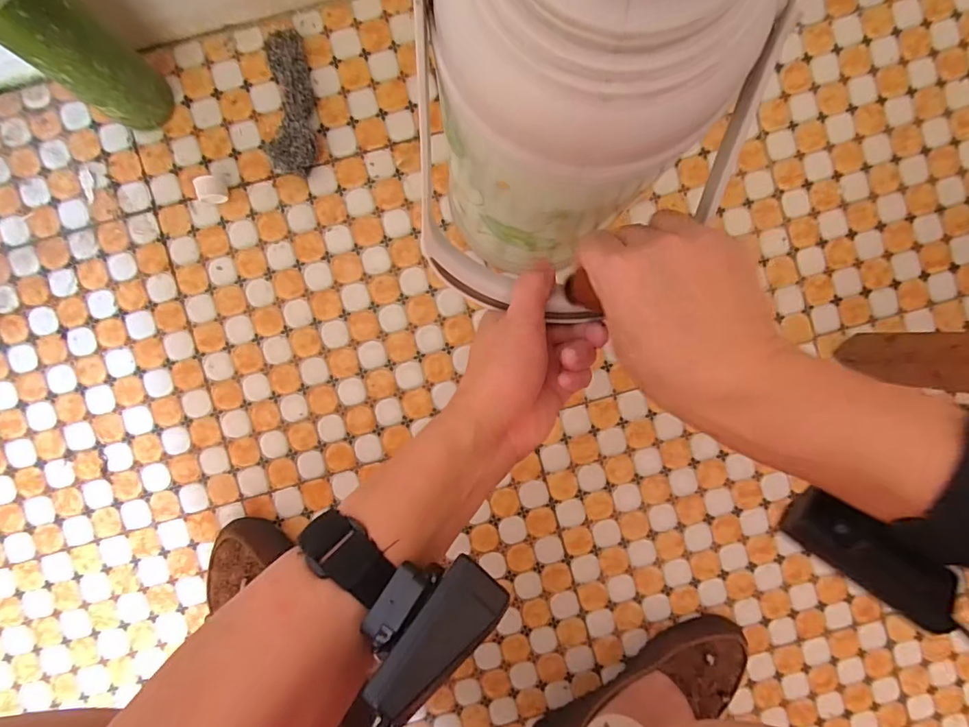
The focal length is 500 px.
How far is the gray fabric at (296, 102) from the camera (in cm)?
47.5
